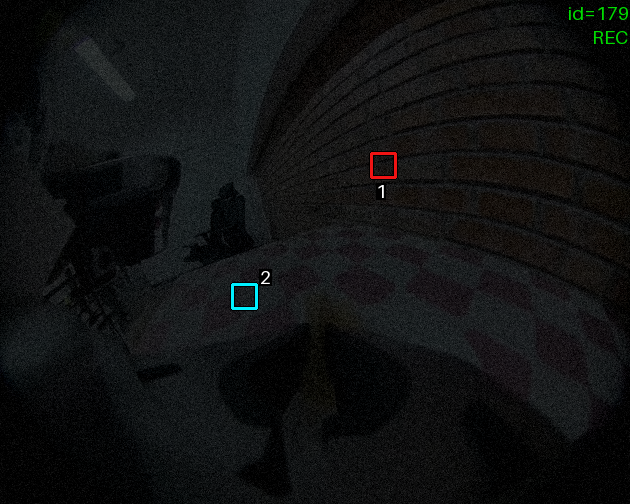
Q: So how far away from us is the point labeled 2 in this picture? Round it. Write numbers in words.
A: twenty-three centimetres
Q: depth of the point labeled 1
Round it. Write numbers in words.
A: thirty-four centimetres
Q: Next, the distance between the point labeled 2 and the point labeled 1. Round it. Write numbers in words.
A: forty-three centimetres
